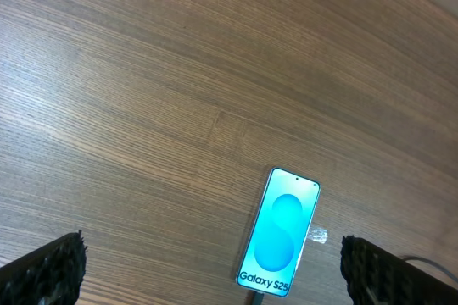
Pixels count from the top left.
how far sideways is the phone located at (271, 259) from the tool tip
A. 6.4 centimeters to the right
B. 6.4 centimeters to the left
A. 6.4 centimeters to the right
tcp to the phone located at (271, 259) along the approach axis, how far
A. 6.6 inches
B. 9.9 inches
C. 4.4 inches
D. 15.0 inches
A. 6.6 inches
